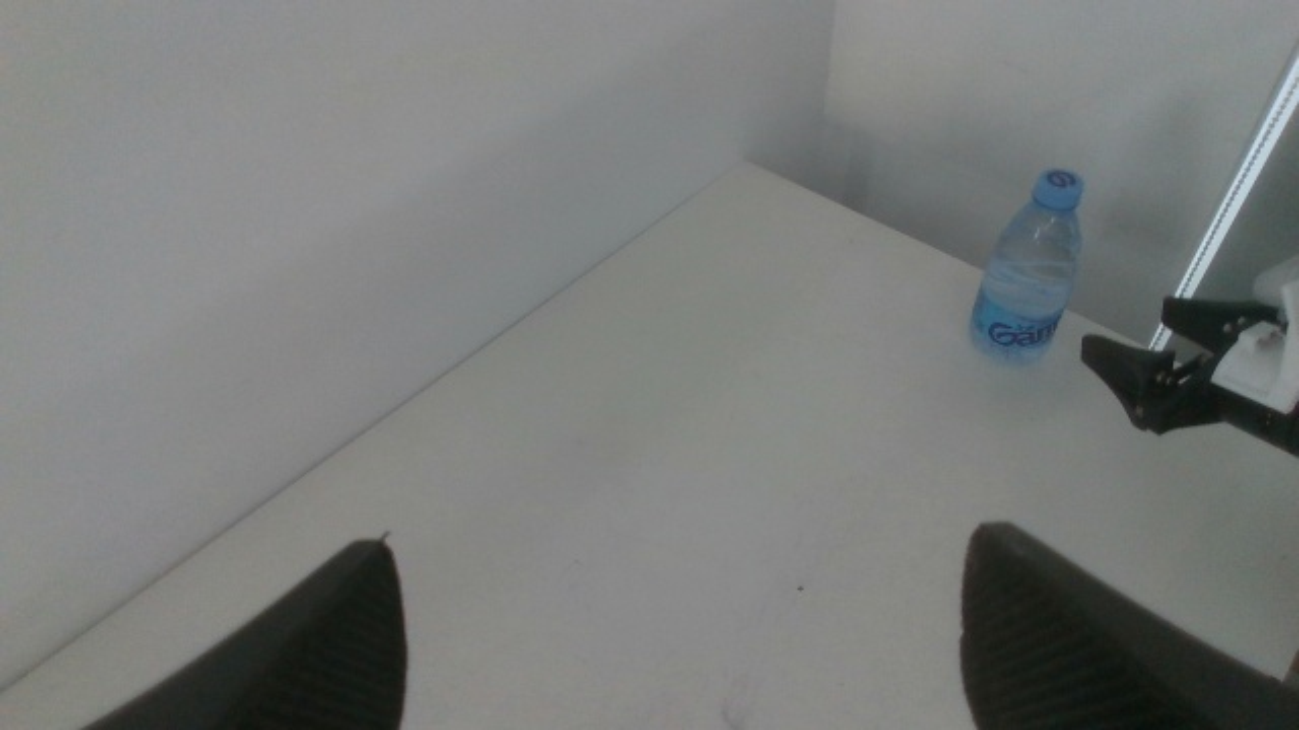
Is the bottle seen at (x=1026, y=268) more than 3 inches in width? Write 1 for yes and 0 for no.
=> 0
